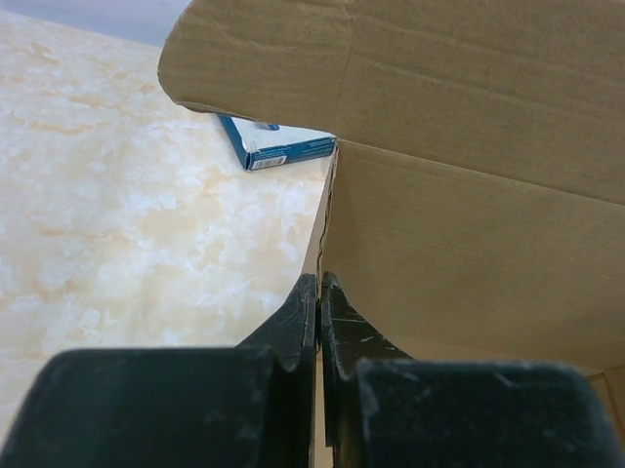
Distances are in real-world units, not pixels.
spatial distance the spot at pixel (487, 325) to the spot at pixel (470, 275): 61 millimetres
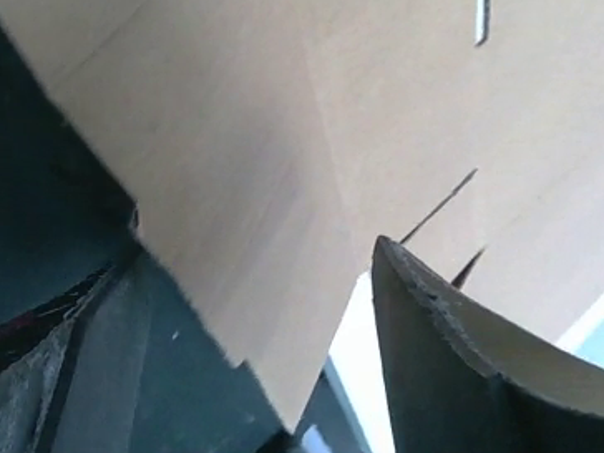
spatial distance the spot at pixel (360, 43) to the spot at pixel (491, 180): 124 millimetres
